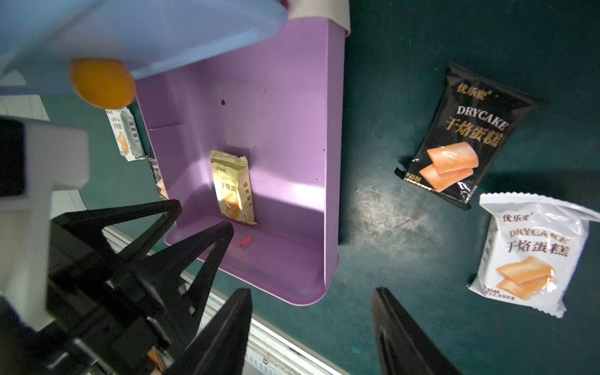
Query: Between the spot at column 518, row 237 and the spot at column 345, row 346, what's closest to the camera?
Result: spot at column 518, row 237
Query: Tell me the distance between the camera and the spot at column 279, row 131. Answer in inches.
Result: 7.9
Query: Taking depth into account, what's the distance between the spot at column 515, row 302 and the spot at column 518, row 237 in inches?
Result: 2.0
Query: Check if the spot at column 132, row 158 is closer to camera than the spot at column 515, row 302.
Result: No
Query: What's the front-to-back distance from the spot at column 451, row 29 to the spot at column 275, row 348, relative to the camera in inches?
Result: 8.1
